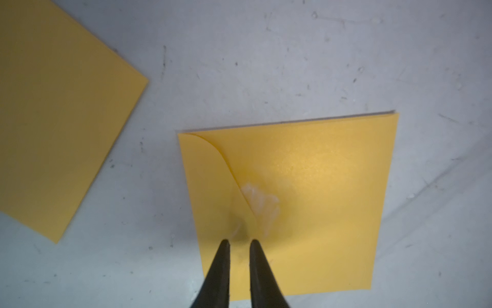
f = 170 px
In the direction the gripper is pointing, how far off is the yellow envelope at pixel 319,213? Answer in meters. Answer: Around 0.013 meters
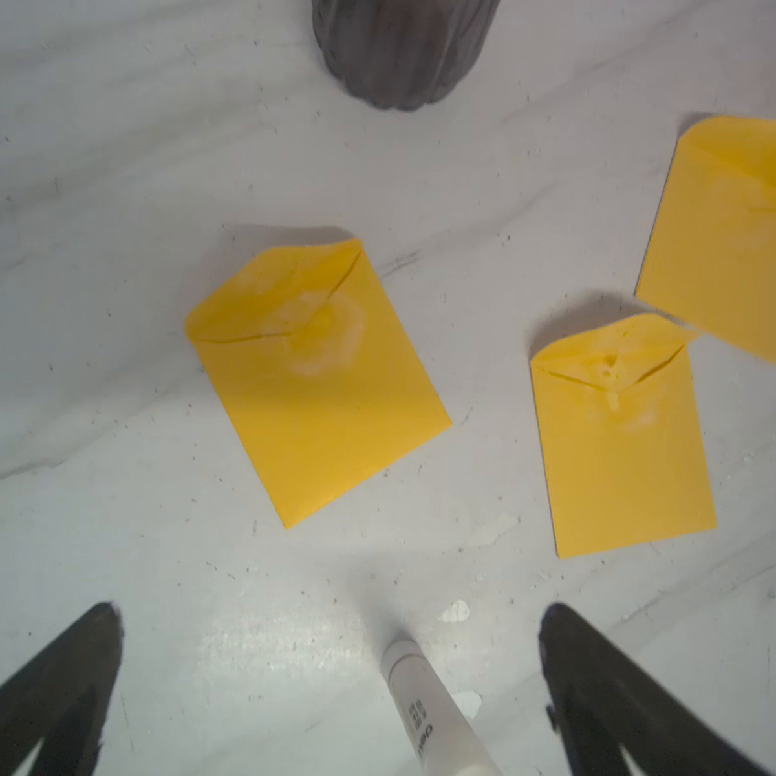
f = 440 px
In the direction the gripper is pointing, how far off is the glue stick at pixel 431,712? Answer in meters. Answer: Around 0.044 meters
